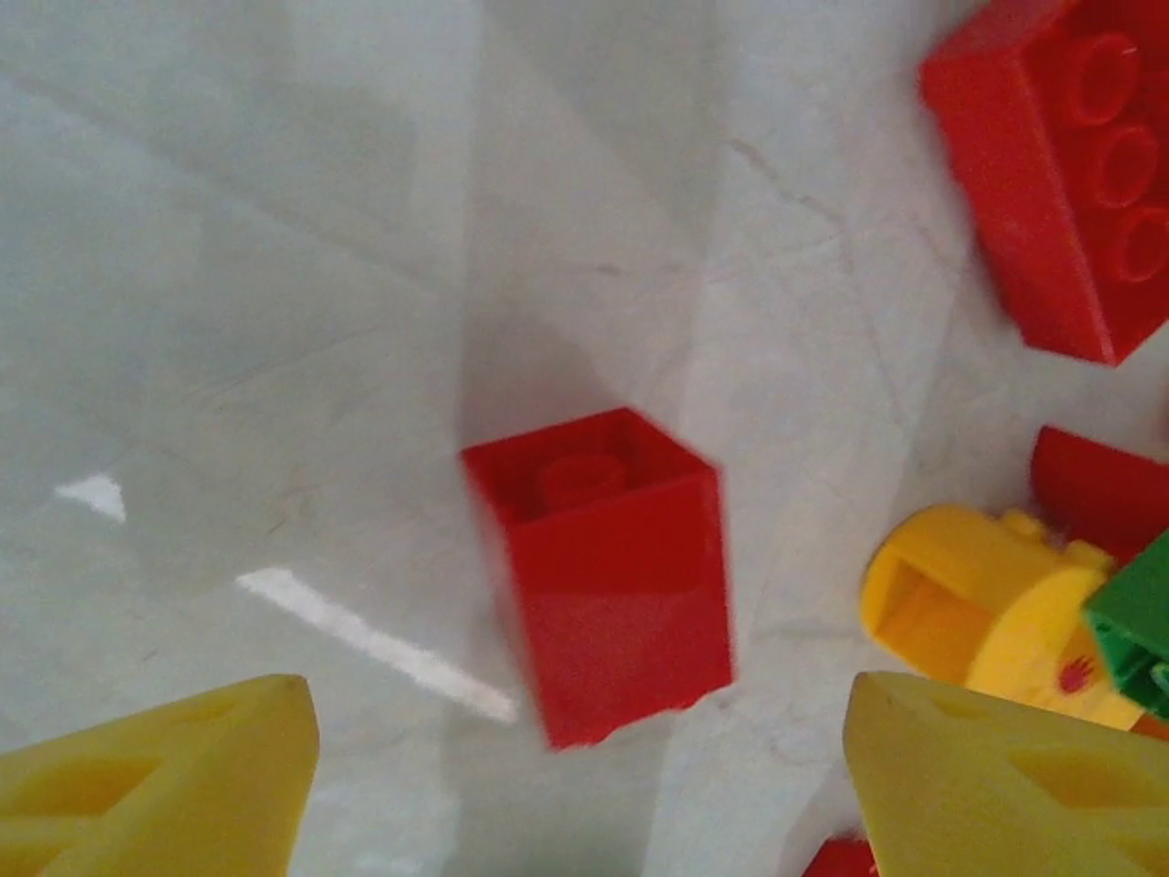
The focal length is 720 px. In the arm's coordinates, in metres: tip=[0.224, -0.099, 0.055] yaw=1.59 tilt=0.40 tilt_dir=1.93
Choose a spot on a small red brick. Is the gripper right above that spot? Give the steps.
Small red brick: at (603, 567)
Spot straight below the gripper: (555, 671)
Gap right in the picture ≈ 0.006 m
Gap up in the picture ≈ 0.016 m
Picture right, in the arm's axes = (cos(yaw), sin(yaw)) = (cos(1.59), sin(1.59)) = (-0.019, 1.000)
Picture up, in the arm's axes = (-sin(yaw), cos(yaw)) = (-1.000, -0.019)
Move = gap right * picture right + gap up * picture up = 0.006 * (-0.019, 1.000) + 0.016 * (-1.000, -0.019) = (-0.016, 0.006) m
Target = tip + move = (0.224, -0.099) + (-0.016, 0.006) = (0.208, -0.093) m
Length of the move = sqrt((-0.016)^2 + 0.006^2) = 0.017 m
Lined up (within 0.02 m)? 0.017 < 0.02, so yes
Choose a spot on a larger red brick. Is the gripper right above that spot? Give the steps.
Larger red brick: at (1062, 172)
Spot straight below the gripper: (555, 671)
Gap right in the picture ≈ 0.090 m
Gap up in the picture ≈ 0.067 m
Picture right, in the arm's axes = (cos(yaw), sin(yaw)) = (cos(1.59), sin(1.59)) = (-0.019, 1.000)
Picture up, in the arm's axes = (-sin(yaw), cos(yaw)) = (-1.000, -0.019)
Move = gap right * picture right + gap up * picture up = 0.090 * (-0.019, 1.000) + 0.067 * (-1.000, -0.019) = (-0.069, 0.089) m
Target = tip + move = (0.224, -0.099) + (-0.069, 0.089) = (0.155, -0.010) m
Length of the move = sqrt((-0.069)^2 + 0.089^2) = 0.113 m
Lined up (within 0.02 m)? 0.113 >= 0.02, so no
